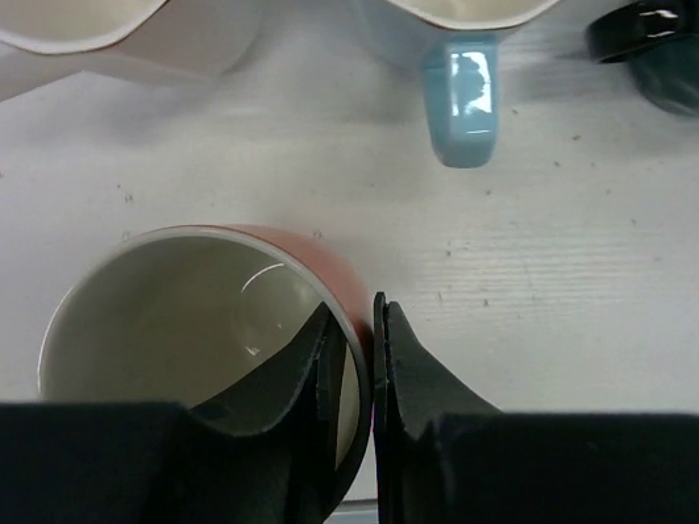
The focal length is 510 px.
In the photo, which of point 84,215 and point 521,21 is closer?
point 521,21

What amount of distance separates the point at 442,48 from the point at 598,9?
0.133 m

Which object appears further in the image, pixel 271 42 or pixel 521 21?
pixel 271 42

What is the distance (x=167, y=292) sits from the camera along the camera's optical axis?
162 millimetres

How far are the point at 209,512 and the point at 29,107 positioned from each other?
0.269 m

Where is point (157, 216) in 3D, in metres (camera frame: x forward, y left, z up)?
(0.260, 0.095, 0.023)

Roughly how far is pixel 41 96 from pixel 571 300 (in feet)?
0.919

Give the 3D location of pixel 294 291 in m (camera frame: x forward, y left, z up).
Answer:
(0.195, 0.020, -0.011)

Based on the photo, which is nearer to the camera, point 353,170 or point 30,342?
point 353,170

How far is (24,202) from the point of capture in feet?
0.860

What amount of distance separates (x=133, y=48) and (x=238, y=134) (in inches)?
4.24

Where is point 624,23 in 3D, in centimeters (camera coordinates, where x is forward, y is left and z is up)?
(17.4, -9.8, 8.5)

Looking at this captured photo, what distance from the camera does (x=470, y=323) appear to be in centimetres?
26.2

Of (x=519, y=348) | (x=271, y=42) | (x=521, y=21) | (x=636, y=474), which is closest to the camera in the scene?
(x=636, y=474)

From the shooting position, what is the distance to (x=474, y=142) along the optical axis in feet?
0.497

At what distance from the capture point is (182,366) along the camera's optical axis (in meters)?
0.167

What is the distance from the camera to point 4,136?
257 millimetres

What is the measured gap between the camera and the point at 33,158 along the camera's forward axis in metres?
0.258

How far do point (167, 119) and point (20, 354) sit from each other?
0.146 m

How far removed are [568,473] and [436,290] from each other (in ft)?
0.749

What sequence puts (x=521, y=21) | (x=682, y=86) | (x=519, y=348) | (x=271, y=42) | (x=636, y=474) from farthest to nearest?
(x=519, y=348)
(x=271, y=42)
(x=682, y=86)
(x=521, y=21)
(x=636, y=474)

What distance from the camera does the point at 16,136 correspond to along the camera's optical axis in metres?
0.257

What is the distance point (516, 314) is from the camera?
0.854ft
